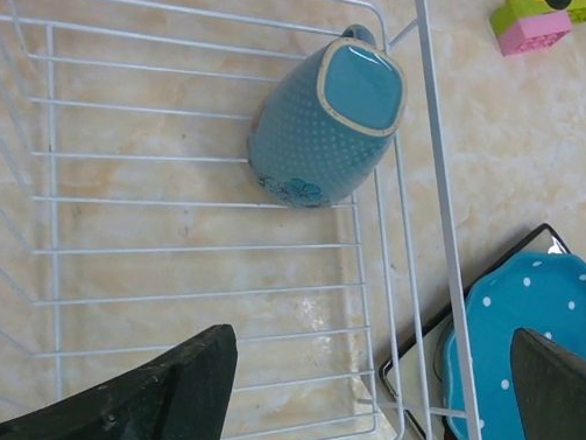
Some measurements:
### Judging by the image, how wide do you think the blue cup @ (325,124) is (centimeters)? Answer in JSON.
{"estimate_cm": 7.2}

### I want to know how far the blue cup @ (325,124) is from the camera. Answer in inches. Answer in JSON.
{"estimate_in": 10.2}

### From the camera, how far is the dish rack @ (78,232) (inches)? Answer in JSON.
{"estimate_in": 12.5}

